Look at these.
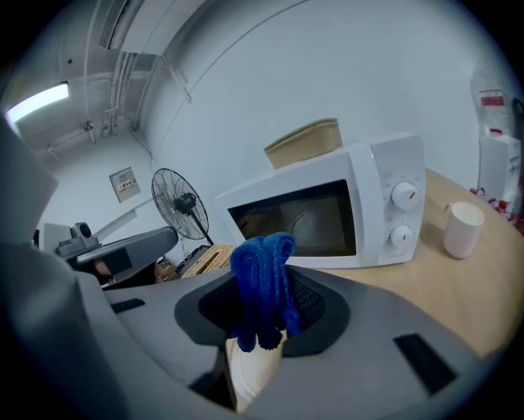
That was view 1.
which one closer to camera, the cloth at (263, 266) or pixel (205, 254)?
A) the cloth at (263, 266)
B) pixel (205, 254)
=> A
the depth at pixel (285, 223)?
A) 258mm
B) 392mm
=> A
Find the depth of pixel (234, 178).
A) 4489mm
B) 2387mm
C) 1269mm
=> C
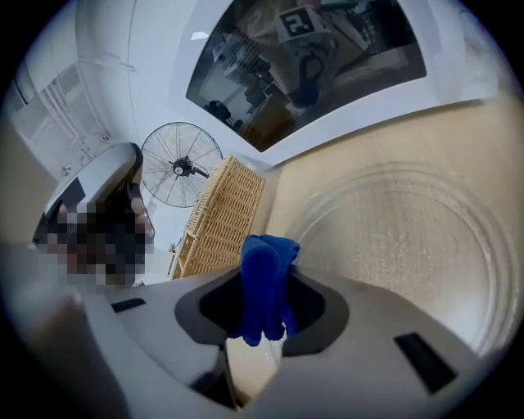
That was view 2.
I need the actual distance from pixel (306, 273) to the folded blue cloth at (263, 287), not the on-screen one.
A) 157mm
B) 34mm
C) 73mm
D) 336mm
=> B
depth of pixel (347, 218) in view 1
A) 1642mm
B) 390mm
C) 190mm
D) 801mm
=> C
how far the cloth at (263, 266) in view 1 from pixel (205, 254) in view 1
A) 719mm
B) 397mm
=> B
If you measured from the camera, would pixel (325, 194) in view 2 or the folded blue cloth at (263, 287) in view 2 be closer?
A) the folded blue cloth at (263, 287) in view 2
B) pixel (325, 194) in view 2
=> A
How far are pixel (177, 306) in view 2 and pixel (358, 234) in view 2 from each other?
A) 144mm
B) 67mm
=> A
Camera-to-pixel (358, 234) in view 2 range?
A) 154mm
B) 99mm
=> B
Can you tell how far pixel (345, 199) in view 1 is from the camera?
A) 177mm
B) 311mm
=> A
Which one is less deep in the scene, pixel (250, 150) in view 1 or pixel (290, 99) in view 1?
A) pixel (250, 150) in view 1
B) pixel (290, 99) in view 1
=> B
